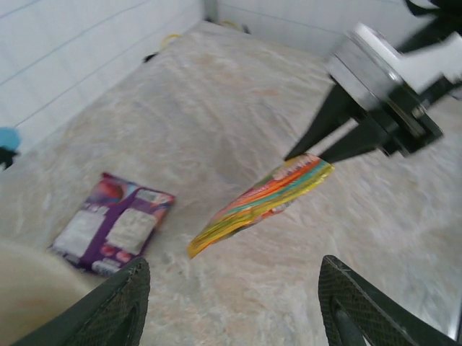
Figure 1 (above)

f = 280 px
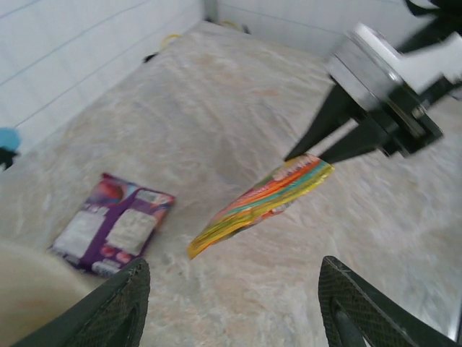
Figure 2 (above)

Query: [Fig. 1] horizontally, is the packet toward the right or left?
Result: right
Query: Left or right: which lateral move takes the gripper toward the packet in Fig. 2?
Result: right
